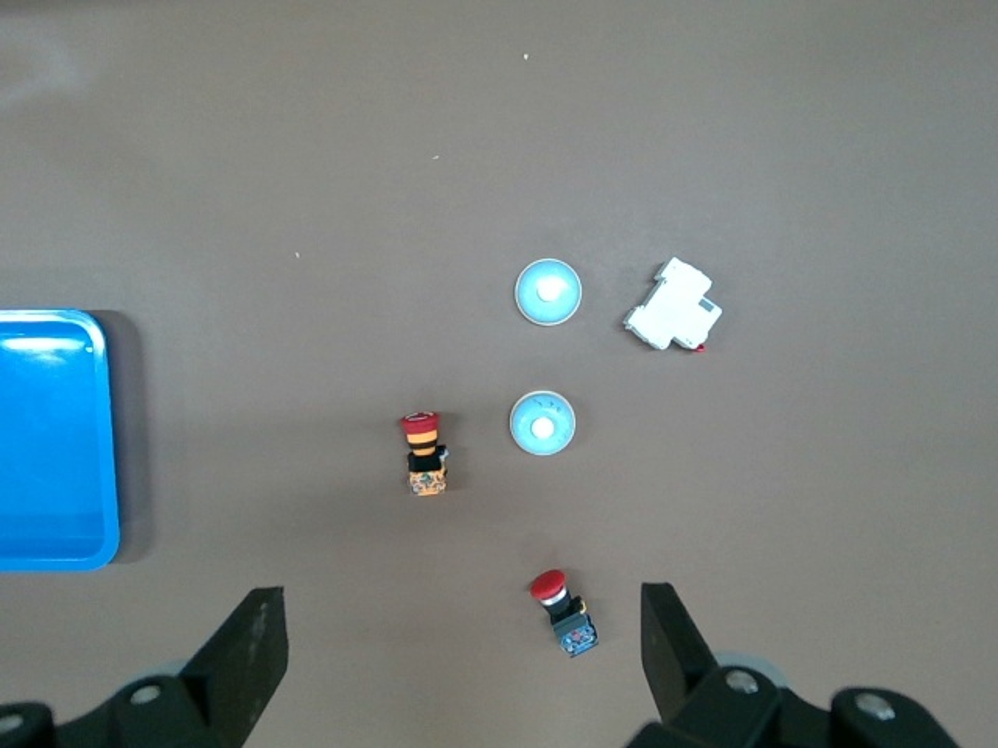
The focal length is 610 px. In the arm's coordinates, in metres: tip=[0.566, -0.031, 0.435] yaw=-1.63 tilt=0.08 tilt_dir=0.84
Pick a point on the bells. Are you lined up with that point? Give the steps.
Bells: pixel (541, 423)
Where the gripper would land: (516, 410)
Gap right in the image: about 0.025 m
Gap up in the image: about -0.011 m
Image right, in the arm's axes = (cos(yaw), sin(yaw)) = (cos(-1.63), sin(-1.63)) = (-0.059, -0.998)
Image up, in the arm's axes = (-sin(yaw), cos(yaw)) = (0.998, -0.059)
Move = gap right * image right + gap up * image up = 0.025 * (-0.059, -0.998) + (-0.011) * (0.998, -0.059) = (-0.012, -0.024) m
Target = tip + move = (0.566, -0.031) + (-0.012, -0.024) = (0.554, -0.055) m
Distance to move = sqrt((-0.012)^2 + (-0.024)^2) = 0.027 m
Lined up (within 0.02 m)? 0.027 >= 0.02, so no
